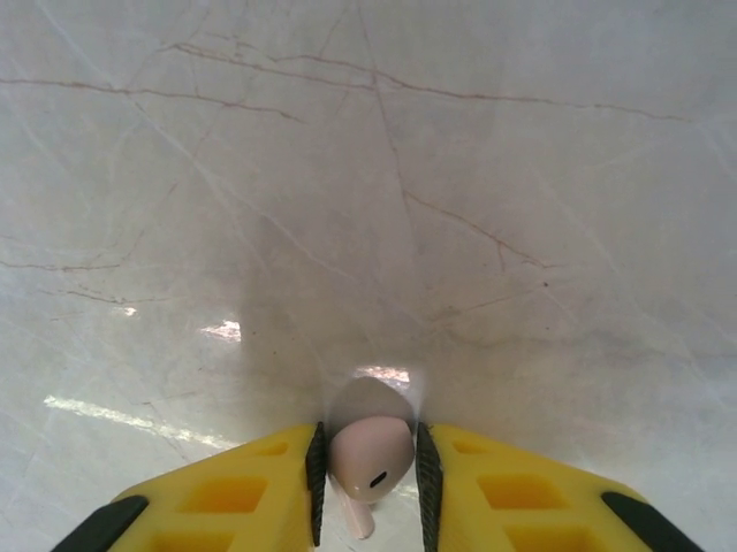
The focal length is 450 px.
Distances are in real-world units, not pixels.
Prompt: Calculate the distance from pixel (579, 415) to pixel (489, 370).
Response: 0.8in.

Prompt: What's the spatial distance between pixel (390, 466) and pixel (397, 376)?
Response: 0.7in.

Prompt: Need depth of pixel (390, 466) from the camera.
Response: 3.4in.

